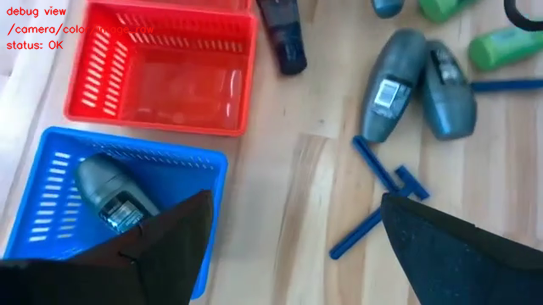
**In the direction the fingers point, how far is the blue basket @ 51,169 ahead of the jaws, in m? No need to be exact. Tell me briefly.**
Approximately 0.11 m.

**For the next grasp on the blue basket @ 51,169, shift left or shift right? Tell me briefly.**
I'd say left.

